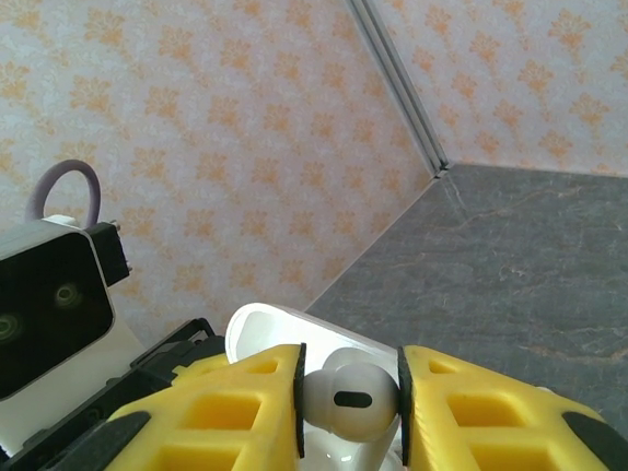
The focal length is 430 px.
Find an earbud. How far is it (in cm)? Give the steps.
Pixel: (351, 400)
Opposite edges: (350, 364), (350, 440)
Span in the image = 440 − 364 = 76 px
True span ≈ 1.5 cm
Distance = focal length × true span ÷ span in the image = 430 × 1.5 ÷ 76 = 8.5 cm
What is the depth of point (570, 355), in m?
0.451
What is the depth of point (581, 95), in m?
0.618
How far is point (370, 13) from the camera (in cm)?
80.8
